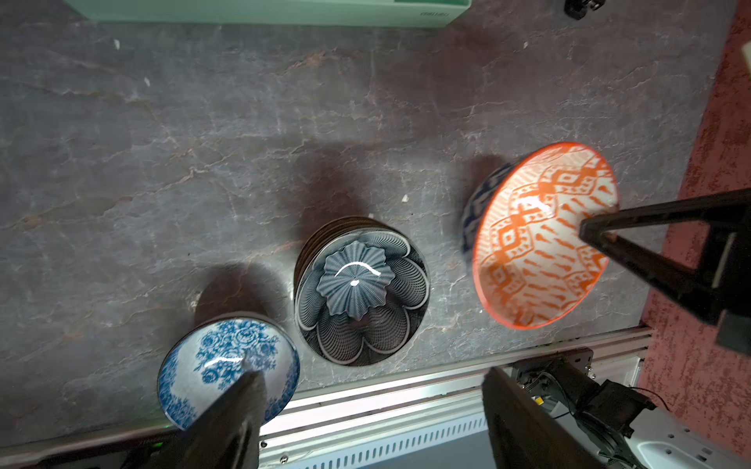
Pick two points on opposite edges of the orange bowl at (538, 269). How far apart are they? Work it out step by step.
True size: about 11.6 cm
Edges: (526, 329), (563, 143)
Apparent size = sqrt((563 - 526)^2 + (329 - 143)^2) = 190 px
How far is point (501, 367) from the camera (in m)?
0.455
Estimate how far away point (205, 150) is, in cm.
24.5
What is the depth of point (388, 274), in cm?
25.8
